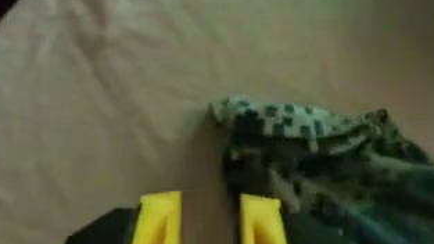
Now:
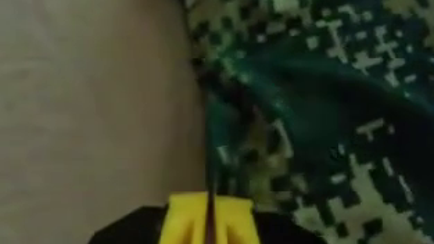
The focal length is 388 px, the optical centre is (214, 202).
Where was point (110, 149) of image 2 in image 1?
out of view
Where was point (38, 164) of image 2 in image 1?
out of view
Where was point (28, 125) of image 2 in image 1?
out of view
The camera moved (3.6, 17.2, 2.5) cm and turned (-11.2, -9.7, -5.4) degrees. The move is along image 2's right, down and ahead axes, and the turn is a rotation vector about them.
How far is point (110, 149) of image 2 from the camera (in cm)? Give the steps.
In image 1: out of view, so can't triangulate
Depth by eye: about 20.0 cm
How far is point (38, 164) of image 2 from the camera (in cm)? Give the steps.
In image 1: out of view, so can't triangulate
Depth by eye: about 20.1 cm
